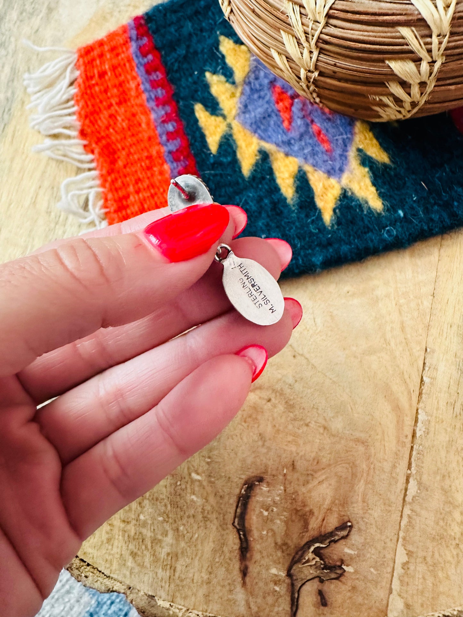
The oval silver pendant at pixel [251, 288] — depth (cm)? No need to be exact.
20cm from the camera.
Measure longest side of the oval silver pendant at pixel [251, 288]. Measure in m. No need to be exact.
0.02m, roughly.
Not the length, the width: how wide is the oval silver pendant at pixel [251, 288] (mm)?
Around 11mm across.
